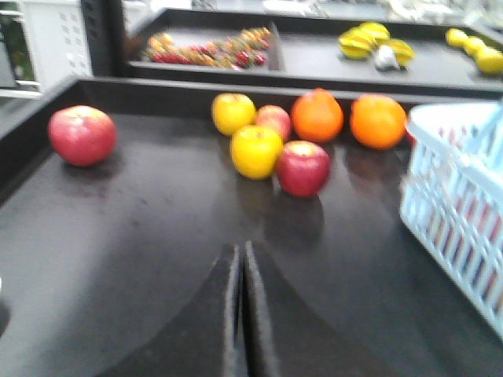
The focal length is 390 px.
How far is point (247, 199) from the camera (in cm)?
57.3
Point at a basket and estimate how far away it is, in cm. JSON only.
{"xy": [451, 207], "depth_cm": 42.8}
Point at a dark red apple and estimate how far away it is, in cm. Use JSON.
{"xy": [271, 117], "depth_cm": 69.6}
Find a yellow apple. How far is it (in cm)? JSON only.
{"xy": [233, 110], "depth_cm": 70.8}
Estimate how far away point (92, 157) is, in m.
0.593
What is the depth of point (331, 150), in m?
0.726
